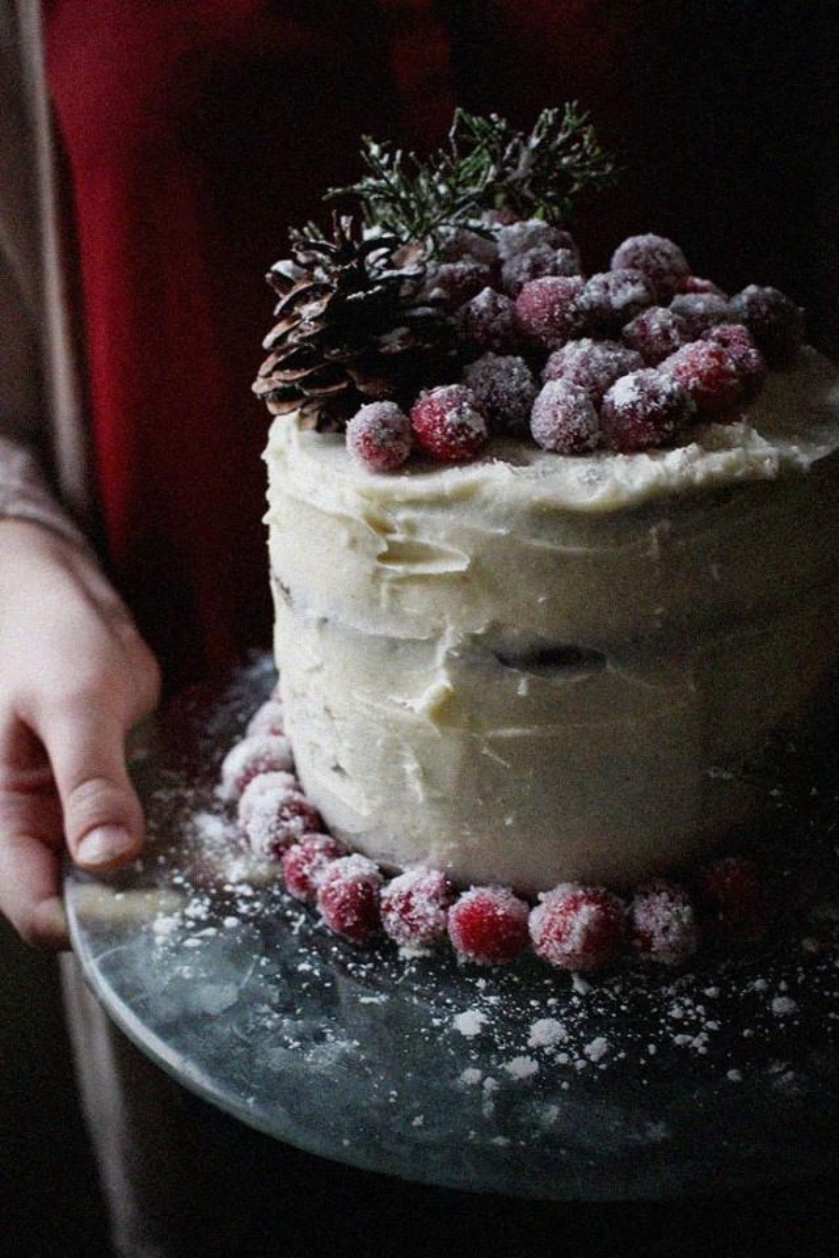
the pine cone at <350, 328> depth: 0.374 m
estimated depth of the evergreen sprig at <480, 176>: 0.413 m
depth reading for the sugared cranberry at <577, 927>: 0.373 m
